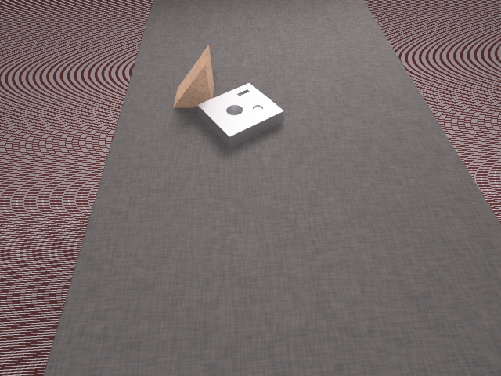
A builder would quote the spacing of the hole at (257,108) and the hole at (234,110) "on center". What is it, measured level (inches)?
1.5
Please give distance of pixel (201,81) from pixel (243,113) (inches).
3.4
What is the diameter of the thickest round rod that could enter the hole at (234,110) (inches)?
1.1
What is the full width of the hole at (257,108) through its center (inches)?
0.7
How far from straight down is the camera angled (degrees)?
40
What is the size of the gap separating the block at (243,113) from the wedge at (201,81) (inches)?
0.3
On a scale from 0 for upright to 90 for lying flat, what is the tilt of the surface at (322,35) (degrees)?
90
